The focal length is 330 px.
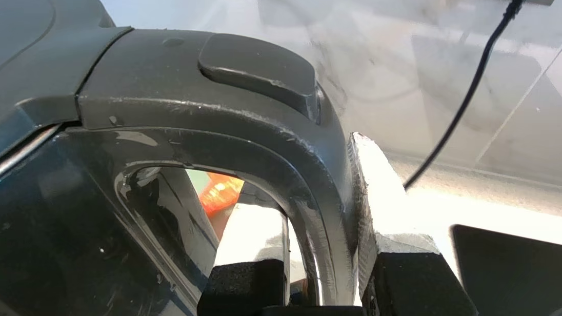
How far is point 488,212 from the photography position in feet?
1.523

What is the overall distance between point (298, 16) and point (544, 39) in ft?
0.849

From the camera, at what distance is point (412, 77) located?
15.33 inches

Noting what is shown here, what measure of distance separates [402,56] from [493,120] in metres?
0.147

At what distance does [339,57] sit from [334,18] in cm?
4.5

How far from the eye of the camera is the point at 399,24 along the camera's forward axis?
1.162 feet

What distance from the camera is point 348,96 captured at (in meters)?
0.419

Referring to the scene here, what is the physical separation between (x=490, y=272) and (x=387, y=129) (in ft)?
0.711

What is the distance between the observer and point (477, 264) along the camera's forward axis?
400 millimetres

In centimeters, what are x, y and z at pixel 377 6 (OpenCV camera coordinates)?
(10.1, -15.9, 34.6)

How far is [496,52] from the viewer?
0.354m

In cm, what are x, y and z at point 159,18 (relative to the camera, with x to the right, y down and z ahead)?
(-14.5, -16.7, 39.7)

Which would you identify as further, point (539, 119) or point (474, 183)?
point (474, 183)

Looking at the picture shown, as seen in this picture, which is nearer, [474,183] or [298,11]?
[298,11]

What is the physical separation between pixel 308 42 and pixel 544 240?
415mm

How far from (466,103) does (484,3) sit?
110mm

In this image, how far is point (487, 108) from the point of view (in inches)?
15.65

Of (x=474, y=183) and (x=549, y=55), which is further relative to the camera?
(x=474, y=183)

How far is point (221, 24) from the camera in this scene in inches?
15.30

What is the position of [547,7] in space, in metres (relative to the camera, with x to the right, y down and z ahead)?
(0.261, -0.147, 0.319)

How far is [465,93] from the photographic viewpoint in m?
0.389
